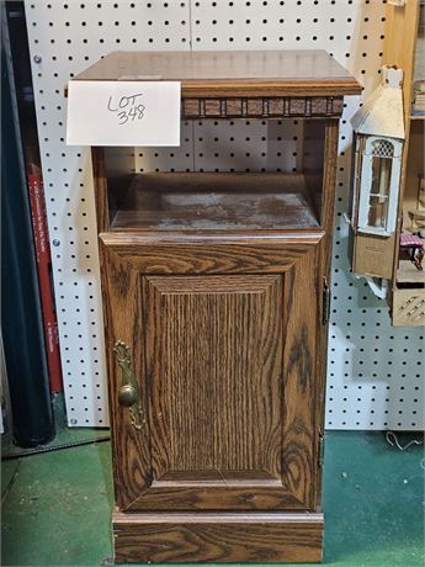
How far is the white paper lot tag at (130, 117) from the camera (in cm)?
98.9
